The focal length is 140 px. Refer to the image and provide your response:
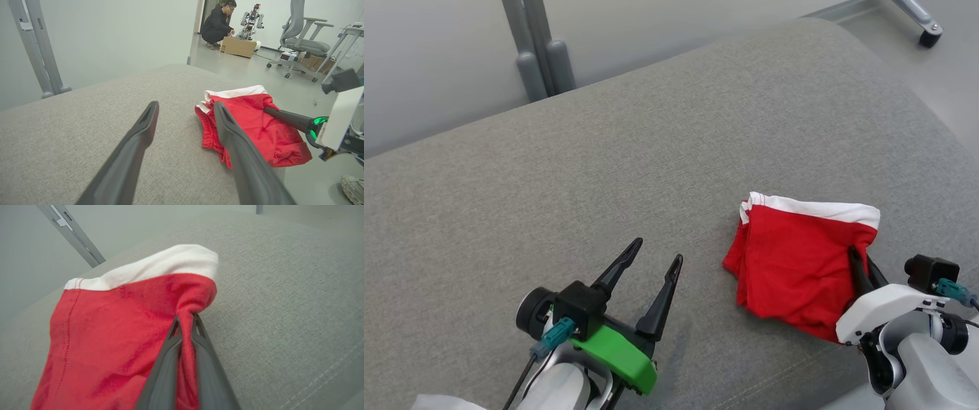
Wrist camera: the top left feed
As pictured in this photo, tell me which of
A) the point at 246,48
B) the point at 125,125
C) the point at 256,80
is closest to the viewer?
the point at 125,125

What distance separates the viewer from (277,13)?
3015 mm

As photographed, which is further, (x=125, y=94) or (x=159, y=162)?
(x=125, y=94)

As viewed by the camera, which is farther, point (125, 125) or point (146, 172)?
point (125, 125)

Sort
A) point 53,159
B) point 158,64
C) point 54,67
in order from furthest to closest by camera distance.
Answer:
point 158,64 > point 54,67 > point 53,159

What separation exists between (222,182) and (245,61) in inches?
99.92

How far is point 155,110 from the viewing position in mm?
99

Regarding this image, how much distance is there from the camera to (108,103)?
0.303 meters

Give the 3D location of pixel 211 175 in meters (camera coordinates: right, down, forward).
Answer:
(0.045, 0.113, 0.202)

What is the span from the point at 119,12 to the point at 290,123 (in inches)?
30.55

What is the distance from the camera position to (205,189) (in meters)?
0.183

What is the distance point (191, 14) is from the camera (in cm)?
105.7

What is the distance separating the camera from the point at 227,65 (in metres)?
2.079

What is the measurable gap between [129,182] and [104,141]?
18.6 cm

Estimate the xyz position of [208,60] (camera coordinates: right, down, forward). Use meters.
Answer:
(0.430, -0.606, 2.196)

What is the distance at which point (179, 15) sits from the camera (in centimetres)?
96.1

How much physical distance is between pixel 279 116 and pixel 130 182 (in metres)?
0.272

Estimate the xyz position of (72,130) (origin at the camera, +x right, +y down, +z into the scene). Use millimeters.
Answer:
(-180, 54, 225)

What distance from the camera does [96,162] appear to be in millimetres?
186

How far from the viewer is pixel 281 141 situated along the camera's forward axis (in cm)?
22.1

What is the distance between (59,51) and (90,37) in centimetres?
13.4

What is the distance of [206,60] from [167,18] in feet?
4.444

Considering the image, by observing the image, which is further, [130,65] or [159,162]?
[130,65]
